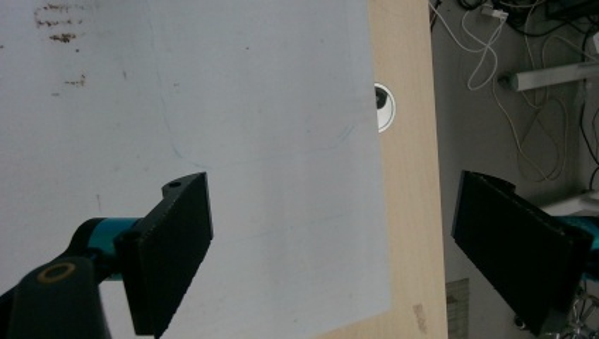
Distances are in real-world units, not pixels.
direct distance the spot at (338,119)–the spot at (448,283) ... 1180 millimeters
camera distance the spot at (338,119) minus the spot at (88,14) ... 71 millimeters
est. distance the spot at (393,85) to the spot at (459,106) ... 936 millimeters
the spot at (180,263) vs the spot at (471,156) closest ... the spot at (180,263)
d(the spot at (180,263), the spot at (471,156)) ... 1296 millimeters
